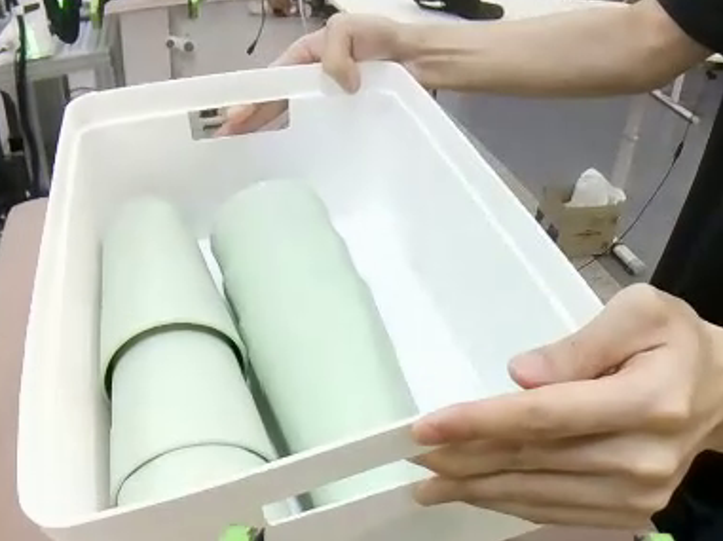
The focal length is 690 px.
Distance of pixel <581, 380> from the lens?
Roughly 23.6 cm
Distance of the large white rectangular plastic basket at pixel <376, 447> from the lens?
Roughly 24.6 cm
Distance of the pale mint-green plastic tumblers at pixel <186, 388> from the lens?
Roughly 31.6 cm
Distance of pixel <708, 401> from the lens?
Roughly 23.7 cm
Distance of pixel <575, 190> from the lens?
Roughly 253.9 cm
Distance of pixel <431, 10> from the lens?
Roughly 195.1 cm
